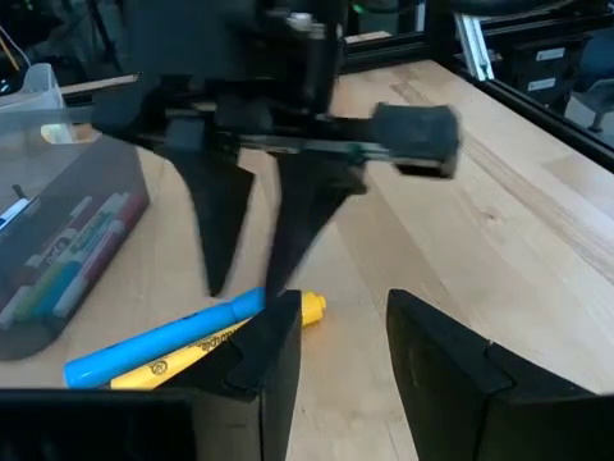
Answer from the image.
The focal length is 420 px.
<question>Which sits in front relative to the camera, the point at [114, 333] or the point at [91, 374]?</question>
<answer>the point at [91, 374]</answer>
